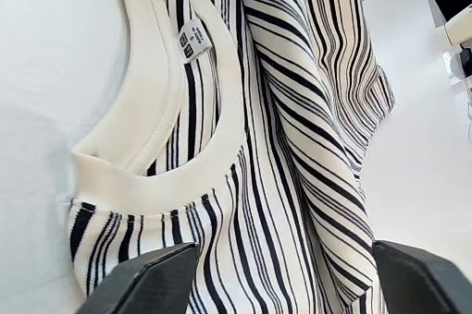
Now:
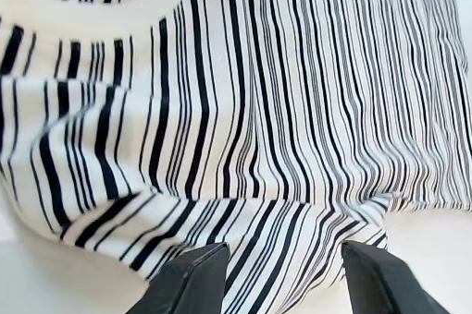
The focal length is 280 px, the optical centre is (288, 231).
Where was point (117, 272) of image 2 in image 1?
out of view
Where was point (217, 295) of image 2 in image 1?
on the gripper
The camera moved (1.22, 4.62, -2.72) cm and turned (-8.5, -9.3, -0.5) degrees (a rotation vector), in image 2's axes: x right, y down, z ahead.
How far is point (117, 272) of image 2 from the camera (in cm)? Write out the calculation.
Match in image 1: out of view, so can't triangulate
Depth ≈ 11.8 cm
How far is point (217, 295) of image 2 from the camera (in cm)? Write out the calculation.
Match in image 1: it moves with the camera, so can't triangulate
Depth ≈ 9.2 cm
